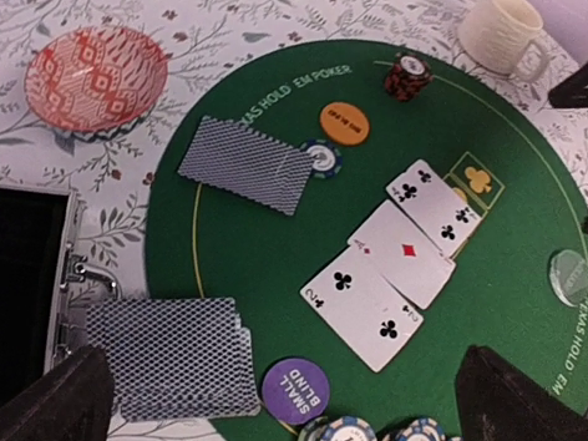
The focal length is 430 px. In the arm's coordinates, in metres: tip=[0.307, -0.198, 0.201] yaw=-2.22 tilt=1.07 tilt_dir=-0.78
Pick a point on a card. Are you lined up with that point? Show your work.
Card: pixel (350, 294)
Going straight down, the gripper lands at: (222, 401)
Offset right in the image ≈ 0.093 m
Offset up in the image ≈ 0.082 m
Image right, in the arm's axes = (cos(yaw), sin(yaw)) = (cos(-2.22), sin(-2.22)) = (-0.605, -0.797)
Image up, in the arm's axes = (-sin(yaw), cos(yaw)) = (0.797, -0.605)
Move = offset right * image right + offset up * image up = 0.093 * (-0.605, -0.797) + 0.082 * (0.797, -0.605) = (0.009, -0.124) m
Goal = tip + move = (0.307, -0.198) + (0.009, -0.124) = (0.316, -0.322) m
Distance to move = sqrt(0.009^2 + (-0.124)^2) = 0.124 m
Lined up (within 0.02 m)? 0.124 >= 0.02, so no
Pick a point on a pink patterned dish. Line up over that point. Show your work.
Pink patterned dish: pixel (95, 80)
Going straight down, the gripper lands at: (222, 401)
Offset right in the image ≈ -0.135 m
Offset up in the image ≈ 0.250 m
Image right, in the arm's axes = (cos(yaw), sin(yaw)) = (cos(-2.22), sin(-2.22)) = (-0.605, -0.797)
Image up, in the arm's axes = (-sin(yaw), cos(yaw)) = (0.797, -0.605)
Move = offset right * image right + offset up * image up = -0.135 * (-0.605, -0.797) + 0.250 * (0.797, -0.605) = (0.281, -0.044) m
Goal = tip + move = (0.307, -0.198) + (0.281, -0.044) = (0.588, -0.242) m
Distance to move = sqrt(0.281^2 + (-0.044)^2) = 0.284 m
Lined up to begin with (within 0.02 m)? 0.284 >= 0.02, so no
